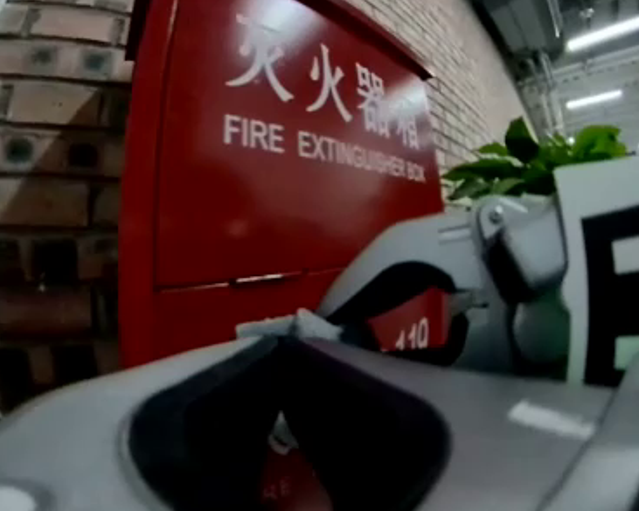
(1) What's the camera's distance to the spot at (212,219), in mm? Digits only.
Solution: 124
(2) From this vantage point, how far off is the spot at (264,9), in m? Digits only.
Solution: 0.135
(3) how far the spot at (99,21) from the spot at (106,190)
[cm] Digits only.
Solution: 23.7
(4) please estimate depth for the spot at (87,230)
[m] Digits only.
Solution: 0.215
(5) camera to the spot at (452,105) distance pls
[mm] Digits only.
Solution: 923
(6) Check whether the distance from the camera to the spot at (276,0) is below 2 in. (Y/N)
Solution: N
